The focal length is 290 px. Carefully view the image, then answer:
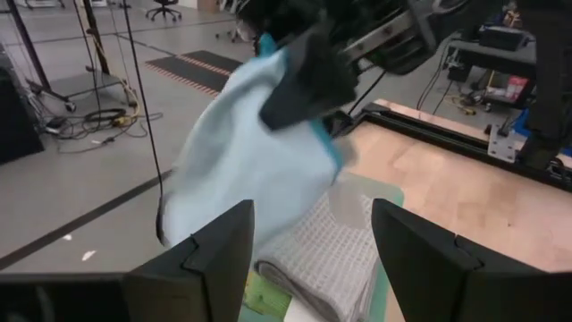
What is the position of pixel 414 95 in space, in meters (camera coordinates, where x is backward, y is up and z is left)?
(-3.143, 0.749, -1.373)

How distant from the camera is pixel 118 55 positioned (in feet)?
10.608

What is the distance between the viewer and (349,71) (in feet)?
0.673

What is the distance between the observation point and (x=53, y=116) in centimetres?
218.8

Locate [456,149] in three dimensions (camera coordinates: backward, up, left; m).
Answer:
(-0.649, 0.032, -0.379)

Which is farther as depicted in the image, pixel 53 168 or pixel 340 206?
pixel 53 168

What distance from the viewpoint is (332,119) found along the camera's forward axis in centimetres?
69.1

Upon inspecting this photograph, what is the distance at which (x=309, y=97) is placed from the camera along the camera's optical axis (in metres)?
0.200

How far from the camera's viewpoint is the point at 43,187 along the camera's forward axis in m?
1.632

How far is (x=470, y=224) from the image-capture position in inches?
18.17

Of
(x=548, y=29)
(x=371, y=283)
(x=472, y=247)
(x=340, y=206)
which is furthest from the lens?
(x=548, y=29)

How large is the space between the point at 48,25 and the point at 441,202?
5222 millimetres

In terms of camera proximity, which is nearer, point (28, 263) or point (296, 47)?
point (296, 47)

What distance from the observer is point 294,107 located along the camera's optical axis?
189 millimetres

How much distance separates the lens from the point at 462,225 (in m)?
0.460

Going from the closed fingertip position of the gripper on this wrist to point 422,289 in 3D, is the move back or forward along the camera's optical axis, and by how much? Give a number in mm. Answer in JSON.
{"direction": "back", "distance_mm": 35}

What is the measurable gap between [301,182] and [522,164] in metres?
0.632

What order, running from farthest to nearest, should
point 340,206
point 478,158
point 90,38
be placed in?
point 90,38 > point 478,158 > point 340,206

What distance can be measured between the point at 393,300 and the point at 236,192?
0.277 m

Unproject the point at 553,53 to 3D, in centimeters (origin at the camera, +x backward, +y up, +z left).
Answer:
(-42.5, 16.4, -39.3)

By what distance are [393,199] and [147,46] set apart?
442.3 centimetres

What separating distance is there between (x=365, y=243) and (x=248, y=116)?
210mm

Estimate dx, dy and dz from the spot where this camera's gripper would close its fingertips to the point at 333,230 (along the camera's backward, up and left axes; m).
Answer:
(-0.193, -0.050, -0.037)

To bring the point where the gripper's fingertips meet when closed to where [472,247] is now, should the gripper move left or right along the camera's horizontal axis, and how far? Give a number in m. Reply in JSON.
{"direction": "right", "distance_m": 0.034}

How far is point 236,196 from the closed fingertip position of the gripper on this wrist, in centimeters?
7.3

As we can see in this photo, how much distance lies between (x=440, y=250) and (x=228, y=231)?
52 millimetres

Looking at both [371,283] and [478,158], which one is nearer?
[371,283]
